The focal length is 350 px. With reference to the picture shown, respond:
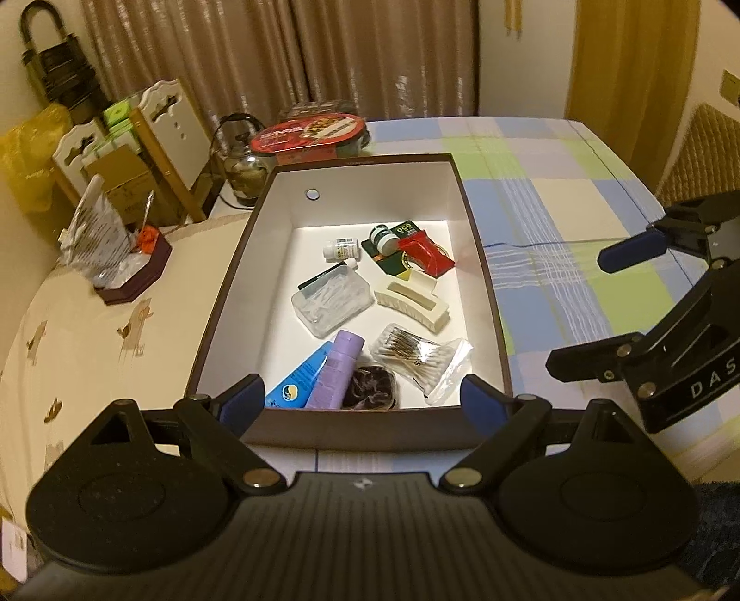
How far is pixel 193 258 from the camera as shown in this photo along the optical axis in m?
0.935

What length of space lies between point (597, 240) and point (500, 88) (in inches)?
41.44

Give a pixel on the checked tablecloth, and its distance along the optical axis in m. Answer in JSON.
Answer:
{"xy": [554, 193], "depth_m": 0.525}

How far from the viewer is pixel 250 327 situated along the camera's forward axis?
0.363 metres

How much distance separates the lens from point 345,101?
25.31 inches

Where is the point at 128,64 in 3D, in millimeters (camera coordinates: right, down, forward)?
(-1214, -1194, 1168)

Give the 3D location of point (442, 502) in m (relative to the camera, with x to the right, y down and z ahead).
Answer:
(0.014, 0.037, 0.052)

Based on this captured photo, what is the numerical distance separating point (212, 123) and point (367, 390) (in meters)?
1.682

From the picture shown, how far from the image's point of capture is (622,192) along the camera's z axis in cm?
51.9

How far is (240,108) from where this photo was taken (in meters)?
1.433

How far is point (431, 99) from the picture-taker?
147.6 centimetres

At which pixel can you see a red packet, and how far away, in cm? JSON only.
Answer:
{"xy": [425, 254], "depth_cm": 42.8}

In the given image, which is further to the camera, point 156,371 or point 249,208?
point 249,208

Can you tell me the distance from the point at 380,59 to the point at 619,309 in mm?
1506

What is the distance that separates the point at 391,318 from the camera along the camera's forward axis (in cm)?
40.4

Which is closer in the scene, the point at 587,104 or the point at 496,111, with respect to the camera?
the point at 587,104

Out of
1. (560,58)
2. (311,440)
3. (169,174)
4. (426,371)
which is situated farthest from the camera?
(169,174)

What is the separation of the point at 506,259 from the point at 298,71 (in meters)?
1.399

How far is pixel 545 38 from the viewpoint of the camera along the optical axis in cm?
69.2
